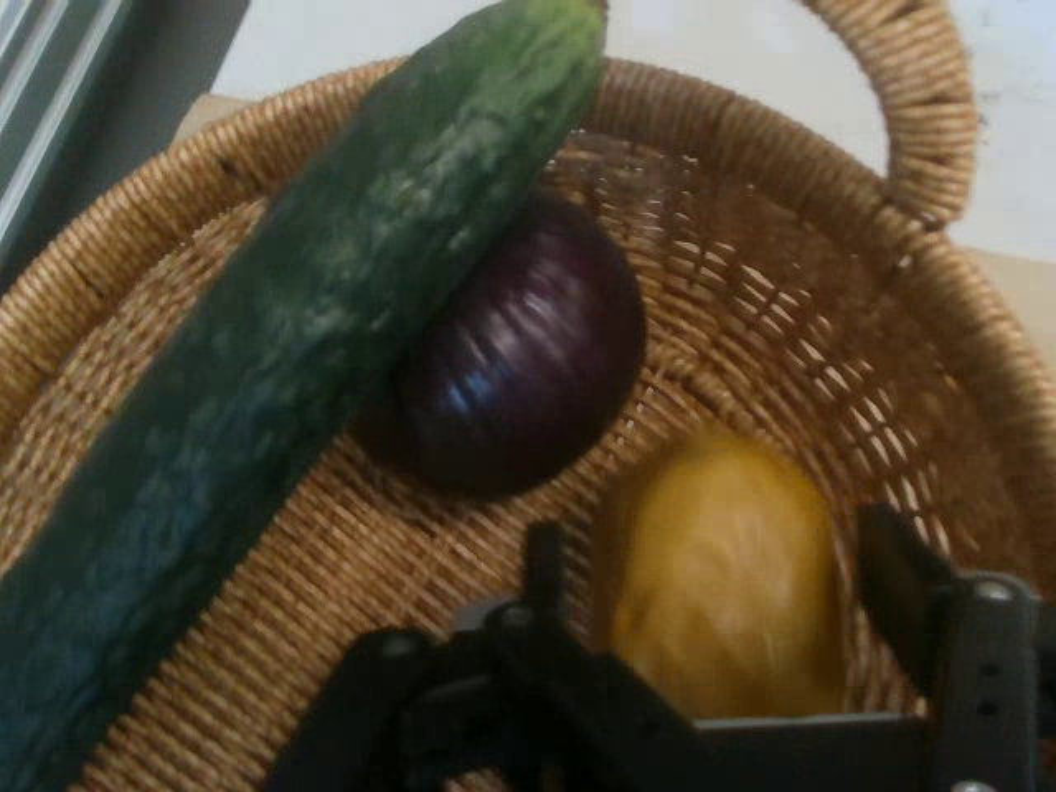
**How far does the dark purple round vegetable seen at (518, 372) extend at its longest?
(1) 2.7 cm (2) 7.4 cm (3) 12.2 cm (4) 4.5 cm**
(2)

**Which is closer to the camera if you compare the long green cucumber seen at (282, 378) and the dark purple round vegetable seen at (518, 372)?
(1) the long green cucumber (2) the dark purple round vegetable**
(1)

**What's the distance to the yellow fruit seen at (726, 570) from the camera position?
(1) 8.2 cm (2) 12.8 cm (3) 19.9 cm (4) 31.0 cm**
(3)

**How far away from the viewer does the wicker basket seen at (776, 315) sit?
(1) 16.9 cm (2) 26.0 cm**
(2)

